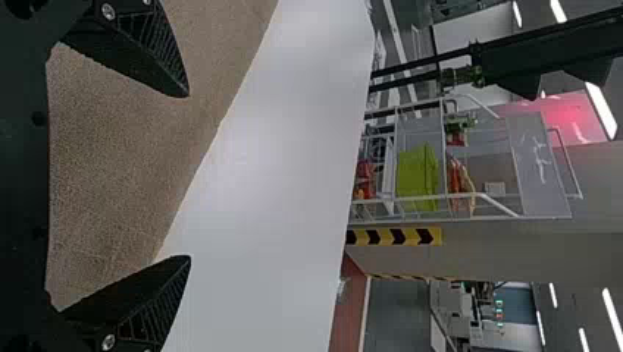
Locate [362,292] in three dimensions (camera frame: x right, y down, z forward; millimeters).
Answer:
(429, 1108, 2985)

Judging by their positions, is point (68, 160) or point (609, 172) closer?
point (68, 160)

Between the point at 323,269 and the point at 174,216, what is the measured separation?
13.25 inches

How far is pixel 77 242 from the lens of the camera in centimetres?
22.2

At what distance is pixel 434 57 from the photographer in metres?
2.197

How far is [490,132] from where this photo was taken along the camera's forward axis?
234.3 centimetres

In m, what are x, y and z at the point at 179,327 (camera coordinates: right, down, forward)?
(-0.131, 0.147, 0.303)

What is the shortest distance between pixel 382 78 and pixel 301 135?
418.9 centimetres

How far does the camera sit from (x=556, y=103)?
8.684 ft

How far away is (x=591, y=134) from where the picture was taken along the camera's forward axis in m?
2.399

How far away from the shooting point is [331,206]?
2.093 feet

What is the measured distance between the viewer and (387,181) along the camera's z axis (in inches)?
88.37

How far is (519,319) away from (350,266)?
7.899 m

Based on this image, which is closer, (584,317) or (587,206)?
(587,206)

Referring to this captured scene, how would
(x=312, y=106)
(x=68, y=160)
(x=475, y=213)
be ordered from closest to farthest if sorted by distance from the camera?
1. (x=68, y=160)
2. (x=312, y=106)
3. (x=475, y=213)

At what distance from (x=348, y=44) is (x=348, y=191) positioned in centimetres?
40.0

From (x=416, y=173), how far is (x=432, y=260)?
1045mm

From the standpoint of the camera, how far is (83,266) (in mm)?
224

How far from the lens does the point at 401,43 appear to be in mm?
6027

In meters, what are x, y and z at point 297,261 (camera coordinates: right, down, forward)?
(-0.030, 0.138, 0.503)

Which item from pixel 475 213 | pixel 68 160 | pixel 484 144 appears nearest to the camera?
pixel 68 160

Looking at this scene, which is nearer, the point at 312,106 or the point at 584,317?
the point at 312,106

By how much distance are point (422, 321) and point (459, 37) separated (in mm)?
7174
